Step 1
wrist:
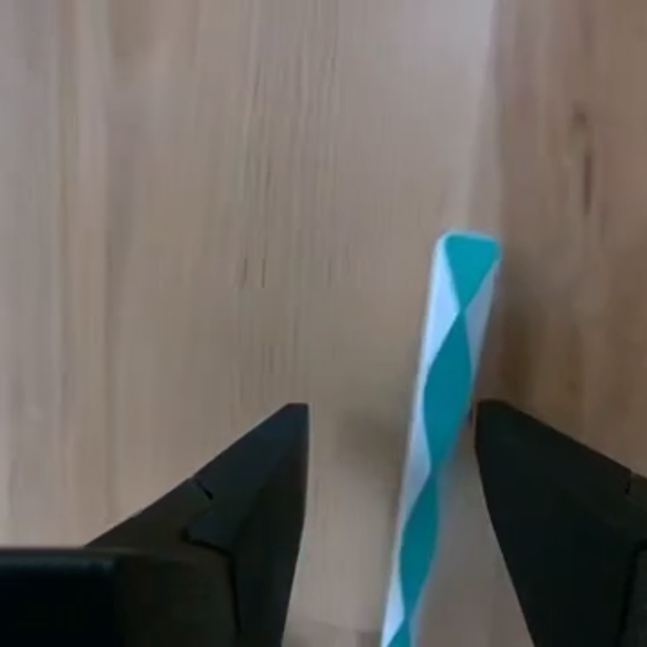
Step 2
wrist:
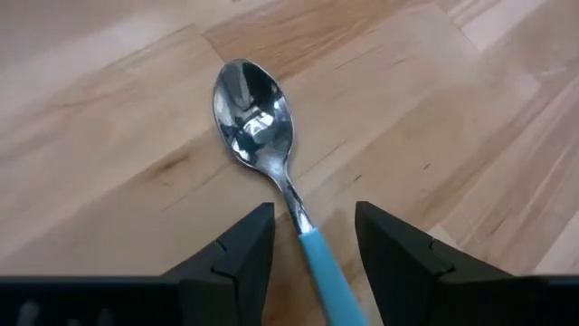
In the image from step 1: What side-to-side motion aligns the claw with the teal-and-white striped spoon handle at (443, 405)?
It comes to 0.7 centimetres right.
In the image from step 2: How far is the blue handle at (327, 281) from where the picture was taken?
Looks like 9.4 centimetres.
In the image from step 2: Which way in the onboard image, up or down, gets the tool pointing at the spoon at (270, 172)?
It has to go up to point at the spoon at (270, 172).
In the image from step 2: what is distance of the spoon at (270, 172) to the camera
It's 10.2 centimetres away.
